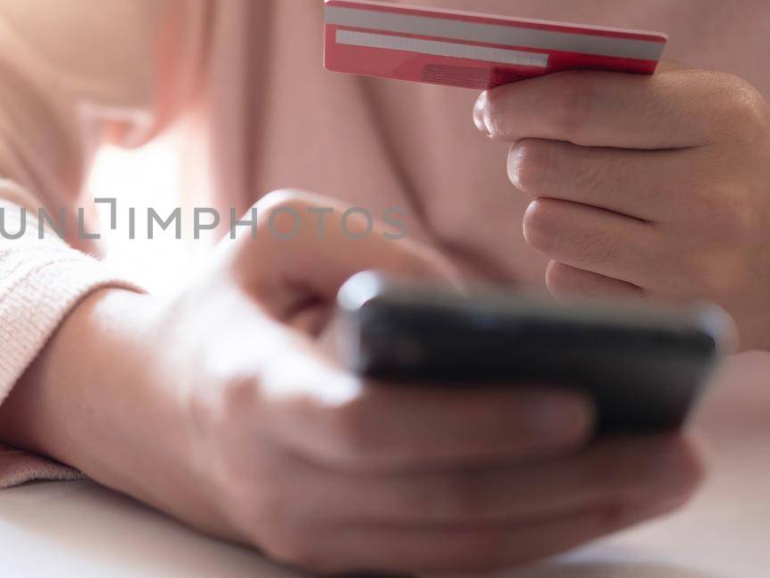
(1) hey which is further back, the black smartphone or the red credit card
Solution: the red credit card
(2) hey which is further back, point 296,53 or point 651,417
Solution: point 296,53
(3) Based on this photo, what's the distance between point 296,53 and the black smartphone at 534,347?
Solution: approx. 35.2 centimeters
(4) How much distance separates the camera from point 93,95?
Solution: approx. 56.4 centimeters
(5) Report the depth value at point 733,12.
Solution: approx. 52.0 centimeters
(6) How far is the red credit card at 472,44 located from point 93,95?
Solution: approx. 23.6 centimeters
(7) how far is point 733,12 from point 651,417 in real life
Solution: approx. 30.6 centimeters
